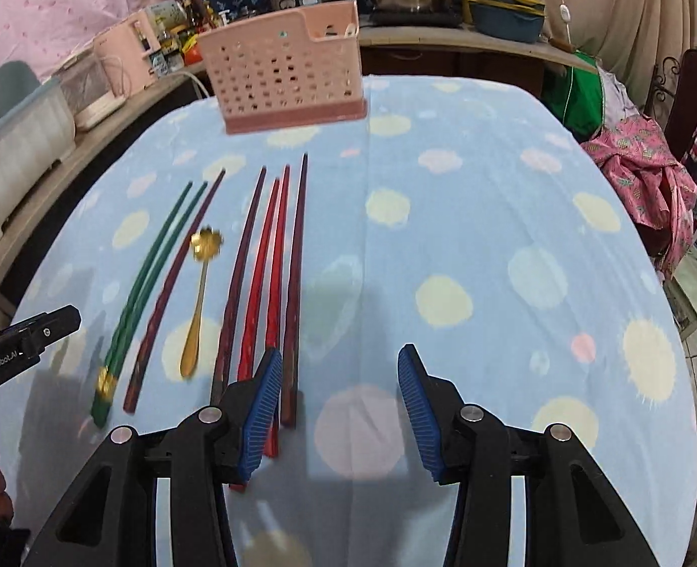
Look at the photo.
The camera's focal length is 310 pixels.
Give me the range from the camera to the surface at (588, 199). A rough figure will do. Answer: 22 cm
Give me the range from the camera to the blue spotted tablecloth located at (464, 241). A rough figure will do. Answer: 20 cm
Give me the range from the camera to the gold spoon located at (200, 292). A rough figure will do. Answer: 20 cm
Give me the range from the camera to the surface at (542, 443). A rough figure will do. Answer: 6 cm
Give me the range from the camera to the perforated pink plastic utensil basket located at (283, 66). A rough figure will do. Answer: 28 cm
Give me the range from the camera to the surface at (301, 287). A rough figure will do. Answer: 19 cm
